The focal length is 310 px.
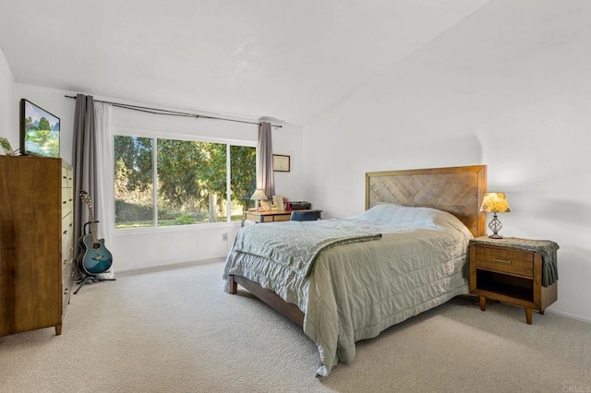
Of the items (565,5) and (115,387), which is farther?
(565,5)

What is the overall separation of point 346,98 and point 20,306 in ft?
15.2

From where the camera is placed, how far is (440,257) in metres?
2.95

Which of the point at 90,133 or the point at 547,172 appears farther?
the point at 90,133

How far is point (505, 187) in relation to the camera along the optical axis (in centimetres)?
324

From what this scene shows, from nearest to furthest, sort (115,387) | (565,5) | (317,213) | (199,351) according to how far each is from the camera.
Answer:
(115,387) < (199,351) < (565,5) < (317,213)

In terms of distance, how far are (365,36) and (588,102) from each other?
2.19 meters

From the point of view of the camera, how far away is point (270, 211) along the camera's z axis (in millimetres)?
5105

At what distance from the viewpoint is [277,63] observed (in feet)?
12.8

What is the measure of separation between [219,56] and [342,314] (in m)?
3.06

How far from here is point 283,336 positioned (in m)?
2.49

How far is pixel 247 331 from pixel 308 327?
699 mm

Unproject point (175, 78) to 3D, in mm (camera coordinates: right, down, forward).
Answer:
(-1504, -1481, 3947)

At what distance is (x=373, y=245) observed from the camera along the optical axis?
2494mm

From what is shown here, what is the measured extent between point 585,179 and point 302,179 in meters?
4.14

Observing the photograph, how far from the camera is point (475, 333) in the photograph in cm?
253

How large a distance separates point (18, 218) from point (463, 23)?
14.9 ft

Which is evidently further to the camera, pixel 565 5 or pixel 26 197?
pixel 565 5

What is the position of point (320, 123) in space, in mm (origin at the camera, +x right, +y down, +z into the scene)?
(456, -1318, 5633)

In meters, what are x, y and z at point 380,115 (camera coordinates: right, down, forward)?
(1.24, -1.17, 4.54)

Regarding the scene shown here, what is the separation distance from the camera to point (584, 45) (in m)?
2.75

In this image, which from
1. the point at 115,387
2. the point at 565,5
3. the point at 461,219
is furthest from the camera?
the point at 461,219

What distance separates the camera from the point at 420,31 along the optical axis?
11.8 ft
